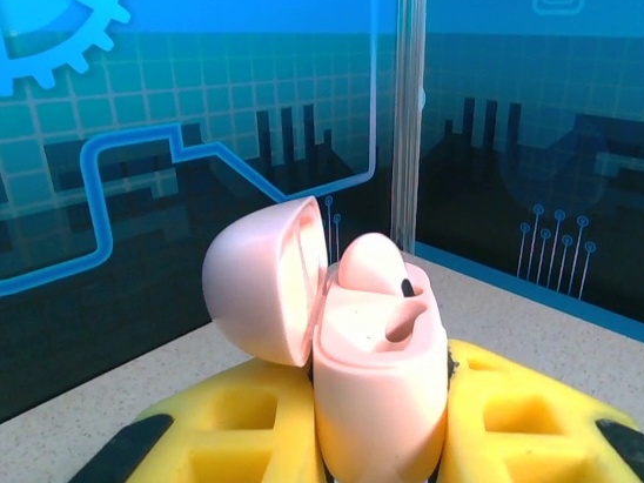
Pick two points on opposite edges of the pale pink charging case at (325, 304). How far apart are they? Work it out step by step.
Actual size ≈ 4.6 cm
Edge pixels: (254, 212), (440, 453)
Apparent size = √((440 - 254)² + (453 - 212)²) = 304 px
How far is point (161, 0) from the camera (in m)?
0.526
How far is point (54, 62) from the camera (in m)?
0.463
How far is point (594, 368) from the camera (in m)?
0.589
